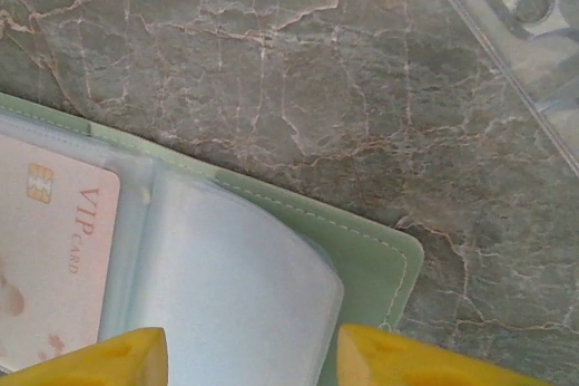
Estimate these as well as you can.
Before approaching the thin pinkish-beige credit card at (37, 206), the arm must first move 6.7 centimeters to the left and 0.5 centimeters up.
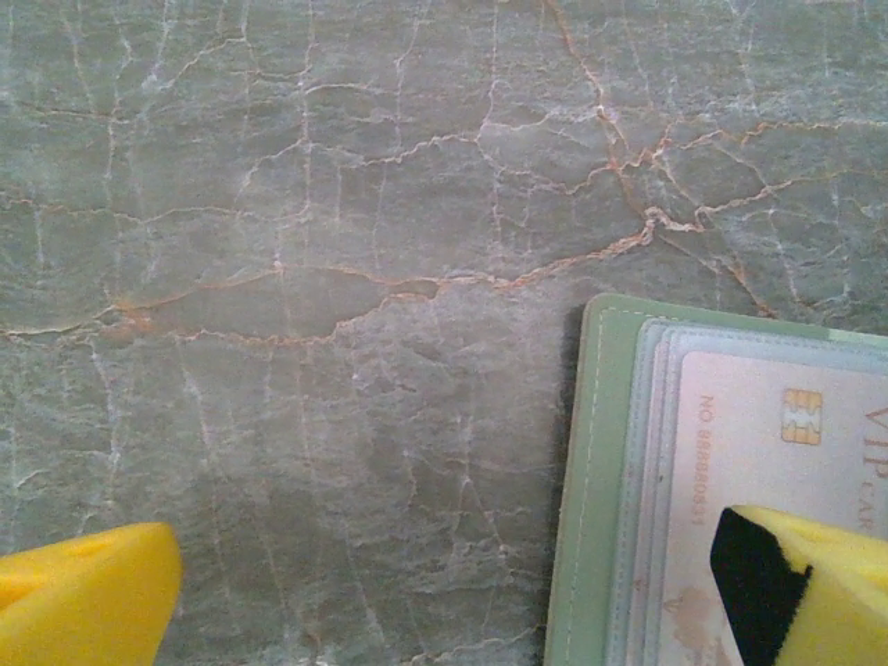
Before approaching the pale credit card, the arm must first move 6.9 centimeters to the right and 0.3 centimeters up.
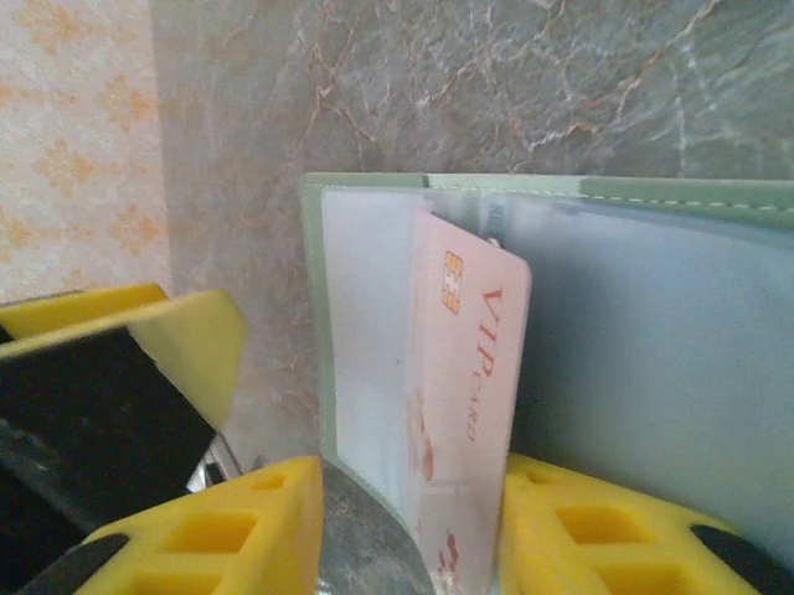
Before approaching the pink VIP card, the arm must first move 1.2 centimeters to the right and 3.1 centimeters up.
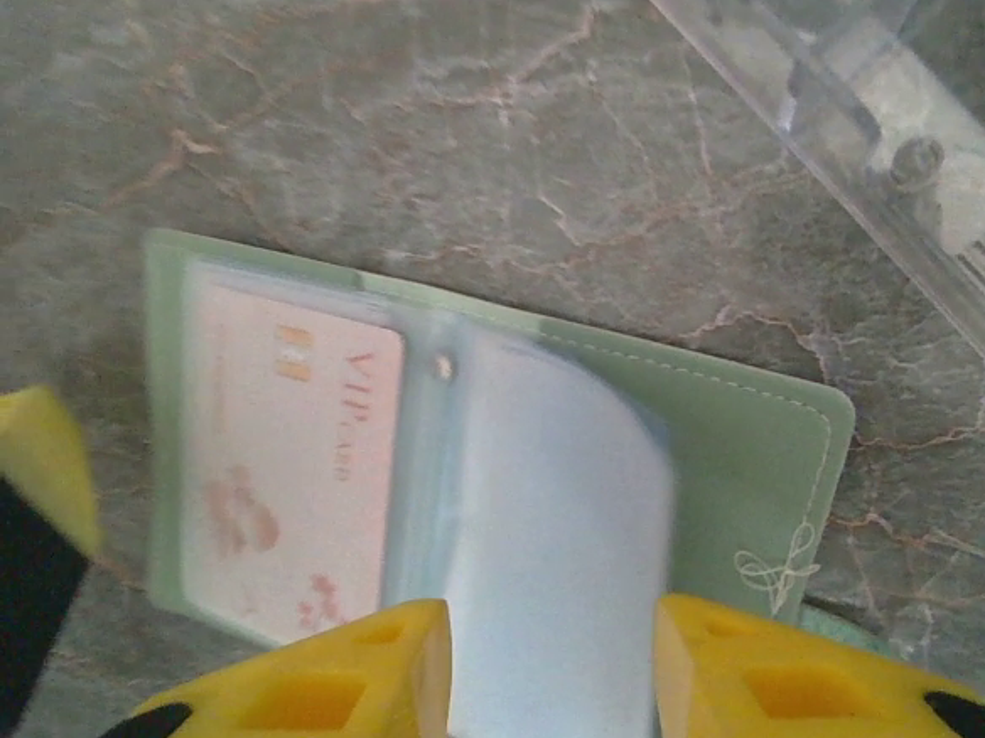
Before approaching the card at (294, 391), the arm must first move 5.7 centimeters to the left and 0.5 centimeters up.
